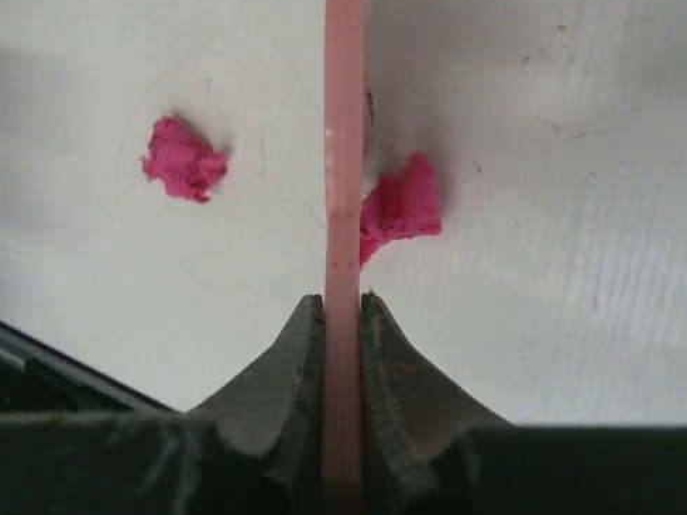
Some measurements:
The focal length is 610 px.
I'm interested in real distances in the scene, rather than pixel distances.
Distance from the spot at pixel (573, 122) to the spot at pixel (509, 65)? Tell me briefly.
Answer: Best guess: 0.032 m.
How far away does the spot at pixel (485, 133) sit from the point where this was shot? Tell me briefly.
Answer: 0.243 m.
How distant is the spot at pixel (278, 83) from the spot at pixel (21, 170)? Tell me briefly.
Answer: Estimated: 0.235 m.
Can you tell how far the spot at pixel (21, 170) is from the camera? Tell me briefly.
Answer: Close to 0.419 m.
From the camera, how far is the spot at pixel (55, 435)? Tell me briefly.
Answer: Looks like 0.034 m.
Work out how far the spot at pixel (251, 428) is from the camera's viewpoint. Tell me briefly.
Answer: About 0.070 m from the camera.
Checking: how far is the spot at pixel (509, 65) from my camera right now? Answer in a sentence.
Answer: The spot at pixel (509, 65) sits about 0.229 m away.
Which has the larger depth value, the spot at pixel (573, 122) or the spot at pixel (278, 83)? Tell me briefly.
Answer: The spot at pixel (278, 83).
